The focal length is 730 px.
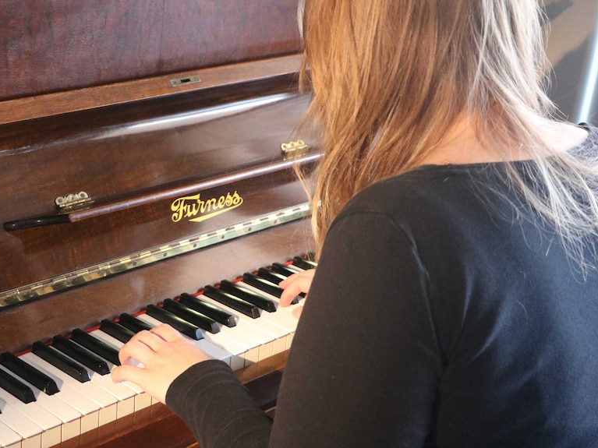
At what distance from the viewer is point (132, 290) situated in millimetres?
1503

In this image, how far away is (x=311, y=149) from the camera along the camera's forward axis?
182 centimetres

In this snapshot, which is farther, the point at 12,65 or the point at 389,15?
the point at 12,65

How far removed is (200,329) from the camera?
1.44 meters

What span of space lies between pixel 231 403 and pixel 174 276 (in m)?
0.63

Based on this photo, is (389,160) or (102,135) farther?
(102,135)

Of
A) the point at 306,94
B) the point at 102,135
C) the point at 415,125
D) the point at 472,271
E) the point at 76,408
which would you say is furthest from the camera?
the point at 306,94

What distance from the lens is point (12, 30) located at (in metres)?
1.27

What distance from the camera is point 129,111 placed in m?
1.48

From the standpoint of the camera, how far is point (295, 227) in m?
1.82

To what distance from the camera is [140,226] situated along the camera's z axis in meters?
1.51

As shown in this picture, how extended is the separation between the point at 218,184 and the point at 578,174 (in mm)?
844

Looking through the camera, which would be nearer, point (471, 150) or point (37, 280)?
point (471, 150)

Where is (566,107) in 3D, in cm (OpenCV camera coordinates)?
(89, -39, 246)

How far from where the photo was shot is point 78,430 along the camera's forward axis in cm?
118

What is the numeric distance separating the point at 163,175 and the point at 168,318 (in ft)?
0.98

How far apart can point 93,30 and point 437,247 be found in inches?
36.0

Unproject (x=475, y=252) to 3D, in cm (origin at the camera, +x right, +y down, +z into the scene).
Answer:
(18, 3, 75)

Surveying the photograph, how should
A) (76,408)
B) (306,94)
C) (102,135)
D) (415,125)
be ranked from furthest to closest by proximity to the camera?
(306,94), (102,135), (76,408), (415,125)

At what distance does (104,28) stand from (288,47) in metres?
0.48

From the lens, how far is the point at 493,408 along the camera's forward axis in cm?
80

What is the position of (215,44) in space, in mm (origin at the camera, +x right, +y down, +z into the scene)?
(-181, -390, 1587)

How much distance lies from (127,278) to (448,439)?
0.86 meters
